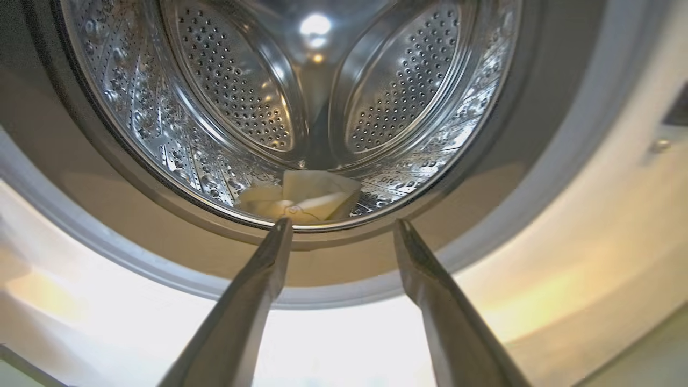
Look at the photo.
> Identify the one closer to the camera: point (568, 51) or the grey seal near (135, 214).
point (568, 51)
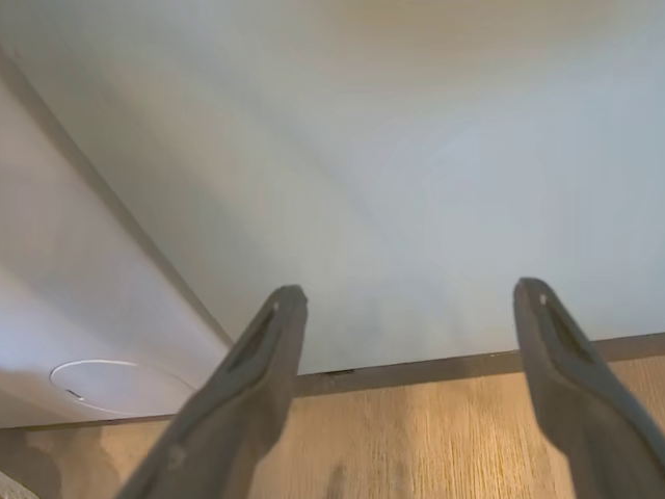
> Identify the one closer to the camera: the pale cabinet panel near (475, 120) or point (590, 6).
point (590, 6)
